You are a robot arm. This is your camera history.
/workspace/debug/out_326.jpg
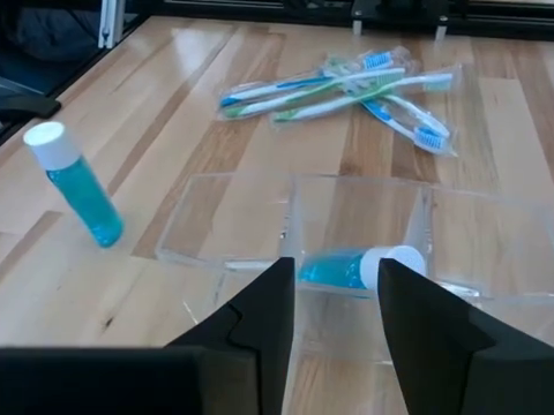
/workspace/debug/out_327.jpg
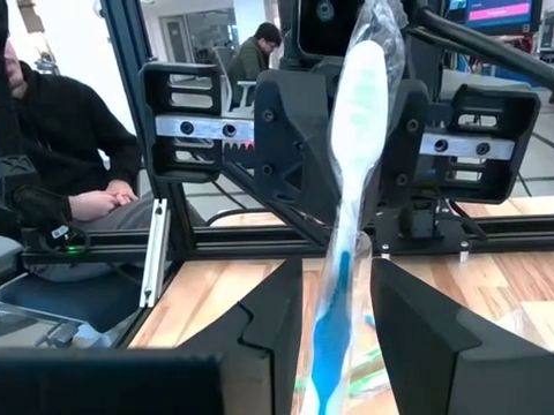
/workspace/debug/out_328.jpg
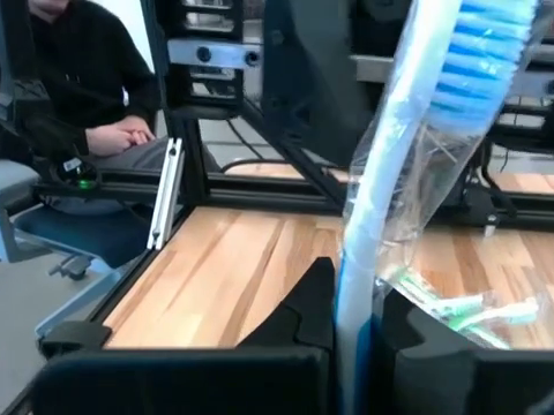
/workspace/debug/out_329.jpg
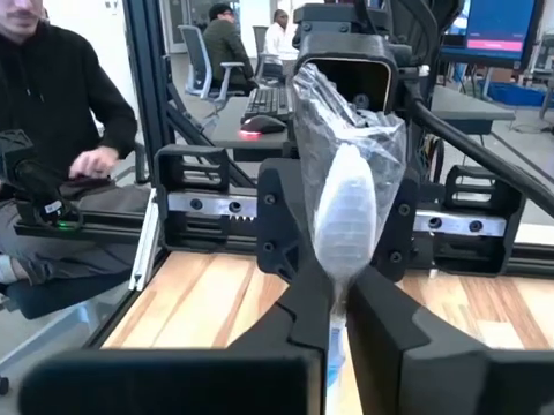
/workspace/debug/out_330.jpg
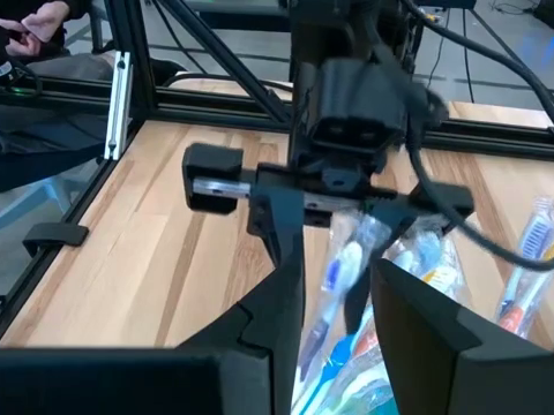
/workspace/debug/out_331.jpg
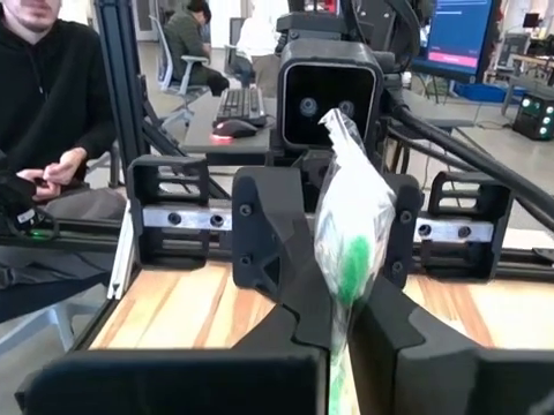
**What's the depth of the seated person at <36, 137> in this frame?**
approximately 1141 millimeters

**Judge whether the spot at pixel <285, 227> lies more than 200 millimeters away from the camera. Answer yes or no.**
no

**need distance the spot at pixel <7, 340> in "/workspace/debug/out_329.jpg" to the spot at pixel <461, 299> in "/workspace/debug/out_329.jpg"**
approximately 1697 millimeters

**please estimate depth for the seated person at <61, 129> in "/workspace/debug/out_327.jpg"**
approximately 1133 millimeters

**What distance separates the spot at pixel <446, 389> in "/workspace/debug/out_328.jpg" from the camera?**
approximately 41 millimeters

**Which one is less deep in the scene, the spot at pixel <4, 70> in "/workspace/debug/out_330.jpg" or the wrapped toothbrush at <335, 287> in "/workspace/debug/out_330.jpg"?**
the wrapped toothbrush at <335, 287> in "/workspace/debug/out_330.jpg"

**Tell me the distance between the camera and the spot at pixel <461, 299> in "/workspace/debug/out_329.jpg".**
approximately 507 millimeters

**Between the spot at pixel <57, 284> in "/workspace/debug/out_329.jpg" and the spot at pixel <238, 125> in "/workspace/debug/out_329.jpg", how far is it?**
approximately 646 millimeters

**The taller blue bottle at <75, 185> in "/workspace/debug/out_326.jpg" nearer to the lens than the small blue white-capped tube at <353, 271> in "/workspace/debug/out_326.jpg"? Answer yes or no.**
no

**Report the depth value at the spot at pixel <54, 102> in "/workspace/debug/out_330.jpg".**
approximately 610 millimeters

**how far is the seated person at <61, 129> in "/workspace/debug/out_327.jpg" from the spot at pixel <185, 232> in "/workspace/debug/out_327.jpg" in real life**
approximately 786 millimeters

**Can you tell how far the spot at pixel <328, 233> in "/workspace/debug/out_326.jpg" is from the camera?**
approximately 273 millimeters

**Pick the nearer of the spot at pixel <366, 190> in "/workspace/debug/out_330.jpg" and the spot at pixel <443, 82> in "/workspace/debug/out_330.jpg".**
the spot at pixel <366, 190> in "/workspace/debug/out_330.jpg"

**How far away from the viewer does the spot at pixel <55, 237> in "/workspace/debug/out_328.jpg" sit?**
approximately 1139 millimeters

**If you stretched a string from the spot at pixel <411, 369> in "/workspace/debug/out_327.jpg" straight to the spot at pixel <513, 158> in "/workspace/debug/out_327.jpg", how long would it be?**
approximately 144 millimeters

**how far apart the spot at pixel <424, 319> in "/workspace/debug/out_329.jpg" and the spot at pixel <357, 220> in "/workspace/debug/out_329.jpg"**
approximately 27 millimeters

